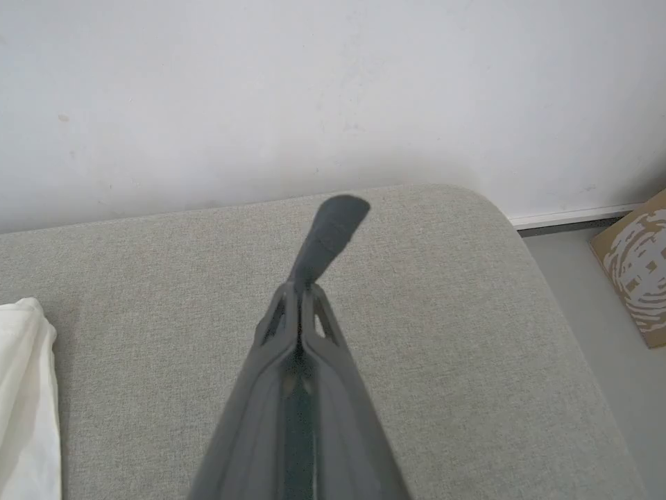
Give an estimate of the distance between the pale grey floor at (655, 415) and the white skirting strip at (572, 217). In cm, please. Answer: roughly 37.1 cm
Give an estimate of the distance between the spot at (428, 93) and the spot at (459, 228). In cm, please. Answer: roughly 16.8 cm
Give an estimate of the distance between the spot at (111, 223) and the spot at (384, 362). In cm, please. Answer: roughly 28.4 cm
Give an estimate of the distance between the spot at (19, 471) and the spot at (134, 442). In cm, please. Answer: roughly 7.7 cm
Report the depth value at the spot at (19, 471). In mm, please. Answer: roughly 200 mm
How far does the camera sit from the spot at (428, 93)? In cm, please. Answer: roughly 40.6 cm
